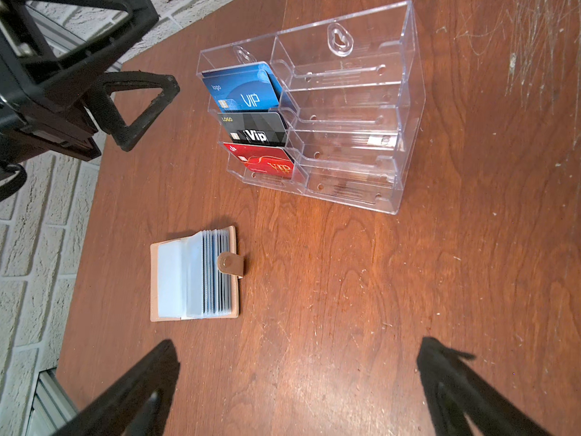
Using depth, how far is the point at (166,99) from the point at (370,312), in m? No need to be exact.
The Euclidean distance from the point at (166,99) to the point at (370,312) measures 0.27 meters.
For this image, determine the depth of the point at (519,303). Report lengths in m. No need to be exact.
The point at (519,303) is at a depth of 0.16 meters.
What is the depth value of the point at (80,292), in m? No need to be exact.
From the viewpoint of this photo, the point at (80,292) is 0.57 meters away.
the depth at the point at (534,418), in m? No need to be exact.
The point at (534,418) sits 0.15 meters from the camera.
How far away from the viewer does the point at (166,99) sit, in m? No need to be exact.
From the lens, the point at (166,99) is about 0.25 meters away.
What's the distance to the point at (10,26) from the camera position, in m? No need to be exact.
In this image, the depth of the point at (10,26) is roughly 0.15 meters.
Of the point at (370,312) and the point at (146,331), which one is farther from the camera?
Of the pair the point at (146,331) and the point at (370,312), the one farther out is the point at (146,331).
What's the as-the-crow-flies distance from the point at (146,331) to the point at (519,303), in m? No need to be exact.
The segment joining the point at (146,331) and the point at (519,303) has a length of 0.48 meters.
